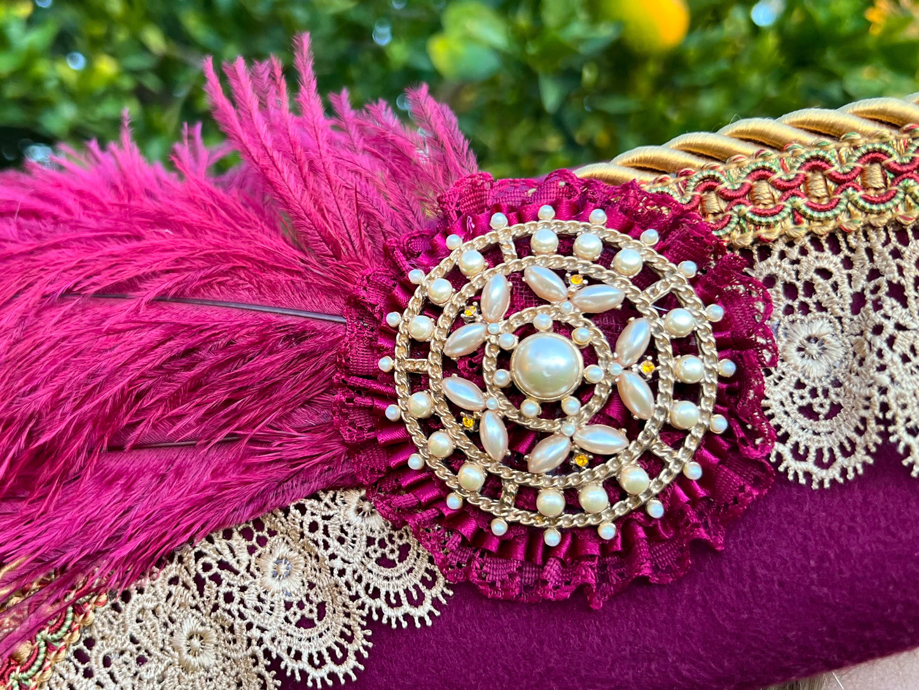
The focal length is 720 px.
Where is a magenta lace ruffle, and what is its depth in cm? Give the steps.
Position in the image: (577, 547)
Endpoints: (338, 396), (764, 417)
Span in pixels = sqrt((764 - 338)**2 + (417 - 396)**2) = 427 px
Physical span ~ 8.1 cm
Depth = focal length * physical span / span in pixels = 720 * 8.1 / 427 = 13.7 cm
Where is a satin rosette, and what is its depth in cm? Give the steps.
Position in the image: (559, 388)
Endpoints: (343, 351), (769, 429)
Span in pixels = sqrt((769 - 343)**2 + (429 - 351)**2) = 433 px
Physical span ~ 8.0 cm
Depth = focal length * physical span / span in pixels = 720 * 8.0 / 433 = 13.3 cm
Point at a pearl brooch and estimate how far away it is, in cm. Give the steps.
Position in the image: (549, 370)
Endpoints: (387, 411), (723, 315)
Span in pixels = sqrt((723 - 387)**2 + (411 - 315)**2) = 349 px
Physical span ~ 6.4 cm
Depth = focal length * physical span / span in pixels = 720 * 6.4 / 349 = 13.2 cm
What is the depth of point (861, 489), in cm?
13.0
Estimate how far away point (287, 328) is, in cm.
14.5
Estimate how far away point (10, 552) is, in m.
0.138
